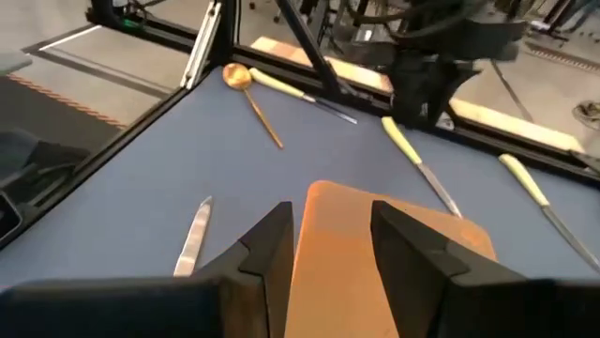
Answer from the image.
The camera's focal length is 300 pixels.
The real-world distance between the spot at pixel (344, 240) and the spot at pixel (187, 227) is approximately seven inches.
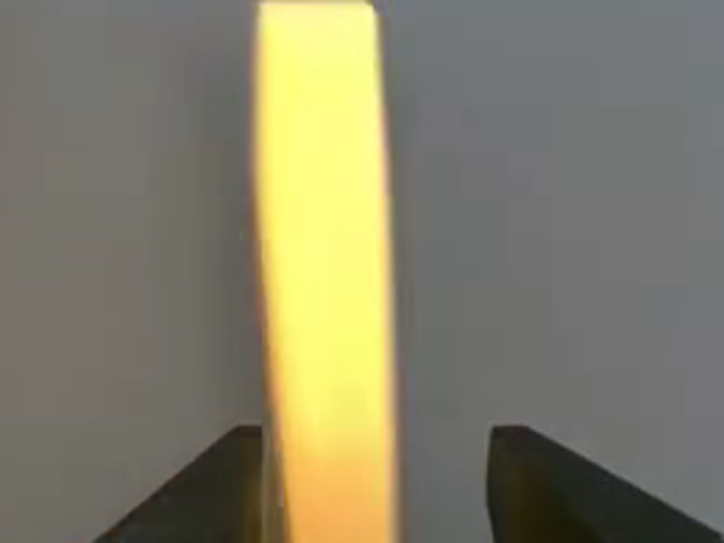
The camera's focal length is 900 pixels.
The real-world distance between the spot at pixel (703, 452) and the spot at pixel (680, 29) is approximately three inches.
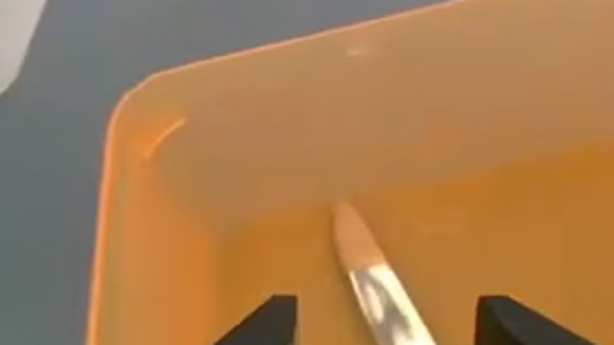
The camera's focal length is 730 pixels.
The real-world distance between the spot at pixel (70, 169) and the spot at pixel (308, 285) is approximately five inches.
